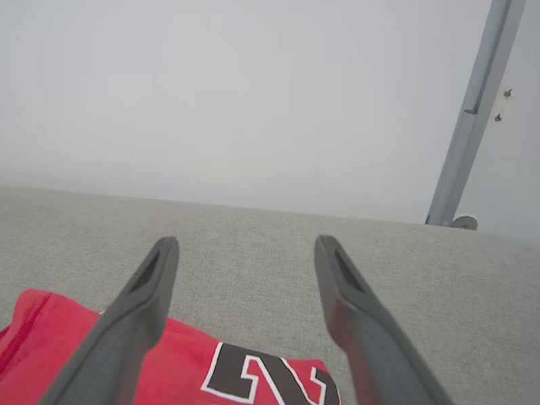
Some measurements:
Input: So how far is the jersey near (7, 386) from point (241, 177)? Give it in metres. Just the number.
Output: 0.447
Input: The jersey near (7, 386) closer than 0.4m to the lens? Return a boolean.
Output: True
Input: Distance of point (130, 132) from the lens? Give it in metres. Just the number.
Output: 0.546
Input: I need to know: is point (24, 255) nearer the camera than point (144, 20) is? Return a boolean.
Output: True
